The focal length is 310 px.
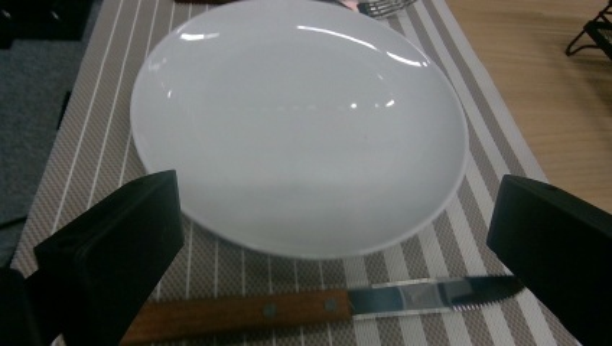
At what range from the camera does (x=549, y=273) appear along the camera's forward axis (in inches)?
2.73

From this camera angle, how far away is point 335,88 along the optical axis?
22.1 cm

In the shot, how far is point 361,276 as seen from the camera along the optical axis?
159 millimetres

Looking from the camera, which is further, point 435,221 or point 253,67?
point 253,67

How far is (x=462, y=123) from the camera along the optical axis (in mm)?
199

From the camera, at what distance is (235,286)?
0.15 metres

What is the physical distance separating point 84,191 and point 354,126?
15.9 centimetres

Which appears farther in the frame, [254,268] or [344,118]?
[344,118]

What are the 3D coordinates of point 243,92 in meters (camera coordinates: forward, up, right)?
(0.208, 0.053, -0.042)

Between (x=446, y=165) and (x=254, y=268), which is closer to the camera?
(x=254, y=268)

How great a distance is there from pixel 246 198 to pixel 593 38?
1.048 ft

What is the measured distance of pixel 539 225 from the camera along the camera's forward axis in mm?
71

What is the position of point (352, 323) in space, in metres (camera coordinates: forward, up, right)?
(0.147, -0.071, 0.022)

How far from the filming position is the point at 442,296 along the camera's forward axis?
156 mm

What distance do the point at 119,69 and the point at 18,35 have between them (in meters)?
1.19

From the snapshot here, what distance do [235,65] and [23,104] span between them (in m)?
1.02

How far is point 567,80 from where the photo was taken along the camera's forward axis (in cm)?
27.1

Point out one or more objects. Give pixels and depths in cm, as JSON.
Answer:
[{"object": "steak knife", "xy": [318, 306], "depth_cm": 13.9}, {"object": "white plate", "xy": [300, 126], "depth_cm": 20.0}]
